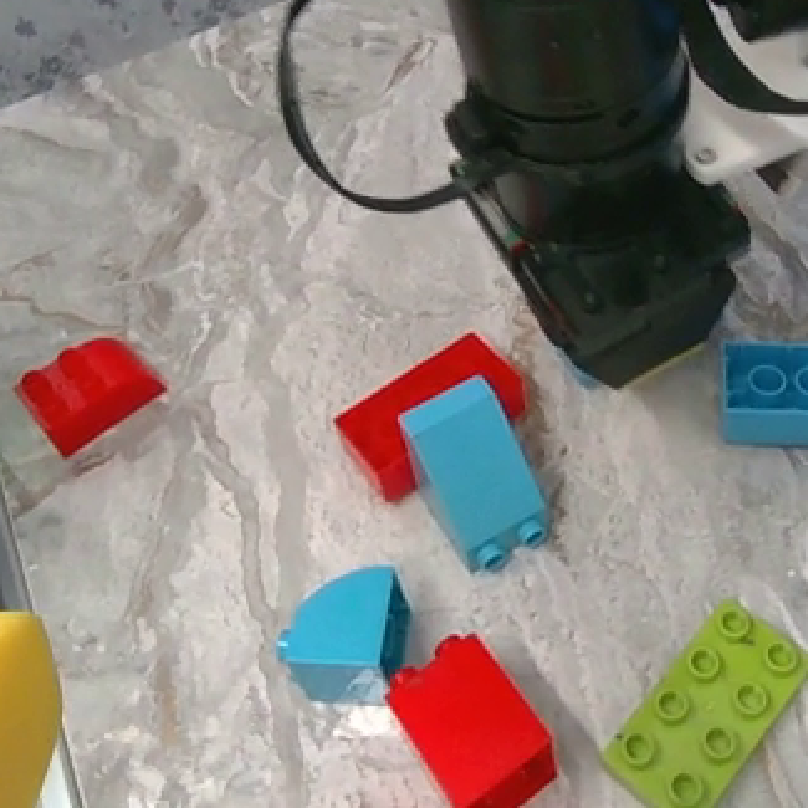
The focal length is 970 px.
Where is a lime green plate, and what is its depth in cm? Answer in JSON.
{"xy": [707, 714], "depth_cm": 28.1}
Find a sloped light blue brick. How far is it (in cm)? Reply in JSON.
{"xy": [476, 468], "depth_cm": 31.9}
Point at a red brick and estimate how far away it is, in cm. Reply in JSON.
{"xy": [471, 732], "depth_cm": 26.4}
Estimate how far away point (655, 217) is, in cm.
27.6
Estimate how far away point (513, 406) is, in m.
0.361
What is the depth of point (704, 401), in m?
0.367
